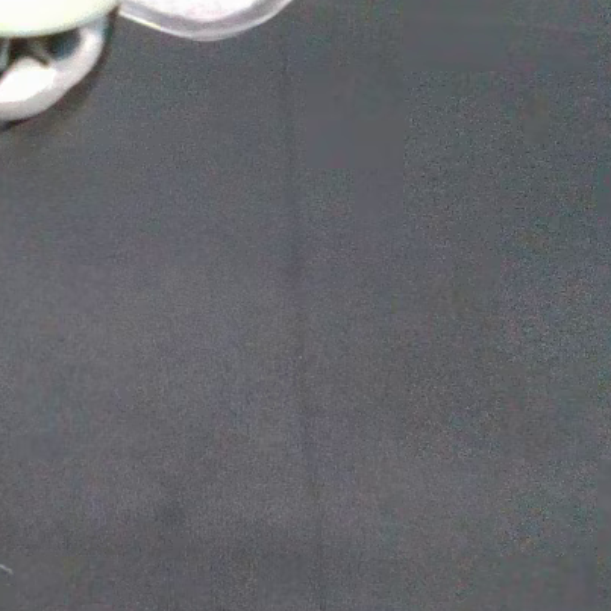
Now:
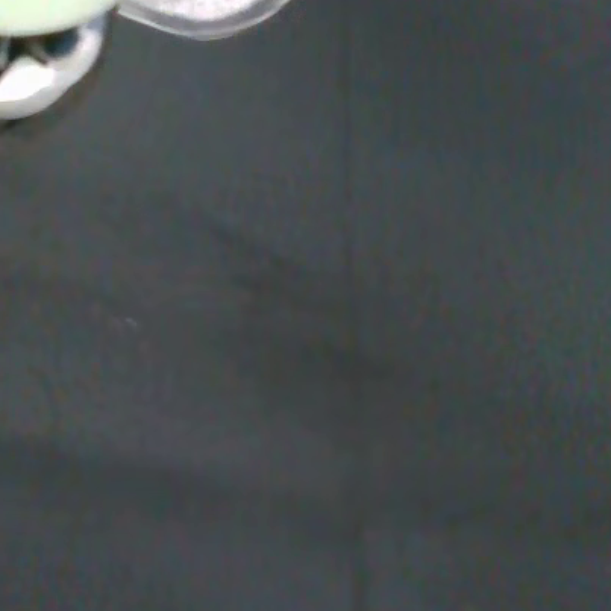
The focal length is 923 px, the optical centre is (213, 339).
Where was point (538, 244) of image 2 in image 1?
[566, 358]
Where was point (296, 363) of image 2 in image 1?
[241, 594]
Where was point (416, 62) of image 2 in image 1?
[381, 160]
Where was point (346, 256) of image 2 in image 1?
[305, 426]
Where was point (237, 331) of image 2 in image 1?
[157, 563]
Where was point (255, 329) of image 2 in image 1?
[183, 555]
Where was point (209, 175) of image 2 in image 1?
[121, 353]
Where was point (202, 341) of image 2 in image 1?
[108, 589]
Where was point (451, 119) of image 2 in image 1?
[431, 219]
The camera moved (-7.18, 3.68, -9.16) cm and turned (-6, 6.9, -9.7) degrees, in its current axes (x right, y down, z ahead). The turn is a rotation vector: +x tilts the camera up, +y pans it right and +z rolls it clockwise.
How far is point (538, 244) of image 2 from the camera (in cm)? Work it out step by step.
In image 1: (566, 358)
Lens distortion: small
With the camera's turn undone = (566, 358) rotated by (6, -6.9, 9.7) degrees = (444, 311)
Disparity in x = 444 - 538 = -94 px
Pixels from centre = 444 - 213 = 231 px
Depth = (focal length × move right - pixels from centre × move ahead) / disparity = (923 × (-7.18) - 231 × (-9.16)) / (-94) = (-6627.14 - (-2115.96)) / (-94) = -4511.18 / (-94) = 48.0 cm
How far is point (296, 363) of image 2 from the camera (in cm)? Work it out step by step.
In image 1: (241, 594)
Lens distortion: small
With the camera's turn undone = (241, 594) rotated by (6, -6.9, 9.7) degrees = (96, 486)
Disparity in x = 96 - 296 = -200 px
Pixels from centre = 96 - 213 = -117 px
Depth = (focal length × move right - pixels from centre × move ahead) / disparity = (923 × (-7.18) - (-117) × (-9.16)) / (-200) = (-6627.14 - 1071.72) / (-200) = -7698.86 / (-200) = 38.5 cm
